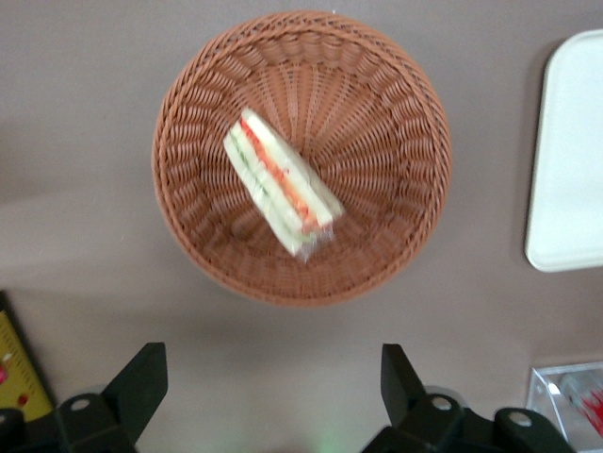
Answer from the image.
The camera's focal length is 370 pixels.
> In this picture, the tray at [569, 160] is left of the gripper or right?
right
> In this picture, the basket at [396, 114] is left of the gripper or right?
right
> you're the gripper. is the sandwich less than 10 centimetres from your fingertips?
no
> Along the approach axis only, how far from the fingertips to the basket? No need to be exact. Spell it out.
twenty-four centimetres
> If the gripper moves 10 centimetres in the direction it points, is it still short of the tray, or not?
yes
